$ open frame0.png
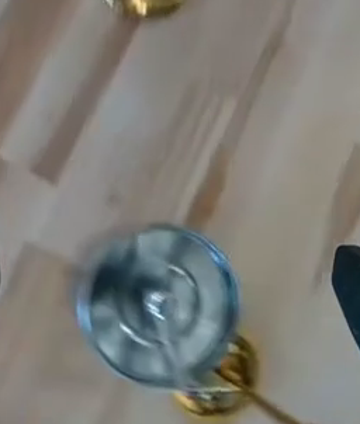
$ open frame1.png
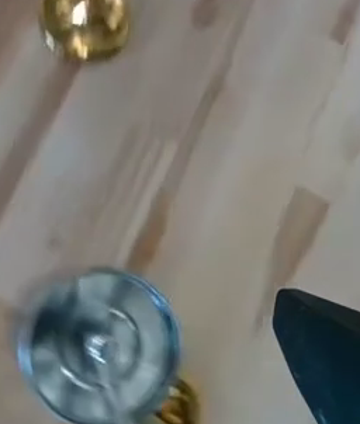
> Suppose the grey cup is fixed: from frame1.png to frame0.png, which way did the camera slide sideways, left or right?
left
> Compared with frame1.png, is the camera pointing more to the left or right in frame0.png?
left
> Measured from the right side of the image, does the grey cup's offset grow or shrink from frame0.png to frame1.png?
grow
